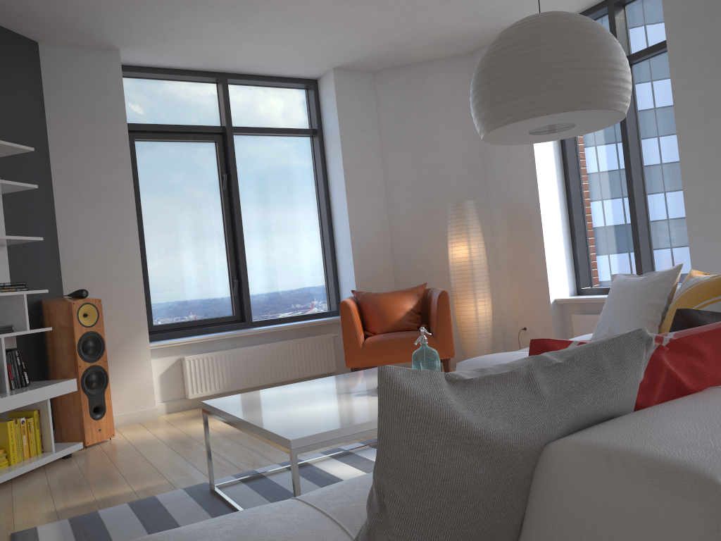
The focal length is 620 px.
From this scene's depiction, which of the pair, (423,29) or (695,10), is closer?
(695,10)

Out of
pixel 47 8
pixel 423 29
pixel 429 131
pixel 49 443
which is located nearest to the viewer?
pixel 49 443

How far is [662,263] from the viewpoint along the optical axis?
497 cm

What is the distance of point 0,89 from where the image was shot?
4.35 meters

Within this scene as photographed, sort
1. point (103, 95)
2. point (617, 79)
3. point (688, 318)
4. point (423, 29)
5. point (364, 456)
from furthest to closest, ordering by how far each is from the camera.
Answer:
point (423, 29) > point (103, 95) > point (364, 456) > point (617, 79) > point (688, 318)

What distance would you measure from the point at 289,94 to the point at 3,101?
2.69 meters

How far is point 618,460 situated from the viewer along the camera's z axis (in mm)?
760

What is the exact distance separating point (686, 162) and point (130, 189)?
13.6ft

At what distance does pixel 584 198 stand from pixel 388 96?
2.14 m

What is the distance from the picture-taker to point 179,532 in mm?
1425

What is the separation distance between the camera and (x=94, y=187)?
4.89 m

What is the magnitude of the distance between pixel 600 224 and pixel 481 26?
6.55ft

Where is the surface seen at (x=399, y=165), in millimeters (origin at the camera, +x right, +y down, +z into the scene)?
(388, -1038, 6199)

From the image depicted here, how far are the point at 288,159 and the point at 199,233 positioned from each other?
1.19 metres

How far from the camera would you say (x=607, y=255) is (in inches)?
213

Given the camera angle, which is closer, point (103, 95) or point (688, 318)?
point (688, 318)

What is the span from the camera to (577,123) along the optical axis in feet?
7.80

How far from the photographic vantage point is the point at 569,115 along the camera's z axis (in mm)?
2218

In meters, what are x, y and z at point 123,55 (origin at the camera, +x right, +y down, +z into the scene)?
(-1.96, -1.78, 5.18)

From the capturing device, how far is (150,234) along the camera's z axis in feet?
18.2

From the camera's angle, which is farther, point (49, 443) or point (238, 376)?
point (238, 376)

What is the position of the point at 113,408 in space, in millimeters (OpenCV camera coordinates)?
(-1926, 1077, 4859)

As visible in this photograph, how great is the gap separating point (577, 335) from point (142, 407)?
3606 mm
